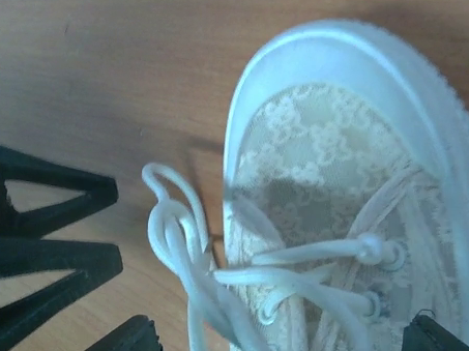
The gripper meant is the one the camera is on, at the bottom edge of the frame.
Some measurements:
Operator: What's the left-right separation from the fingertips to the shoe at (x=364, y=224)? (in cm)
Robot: 2.5 centimeters to the right.
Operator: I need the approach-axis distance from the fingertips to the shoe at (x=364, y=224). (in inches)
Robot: Roughly 1.4 inches.
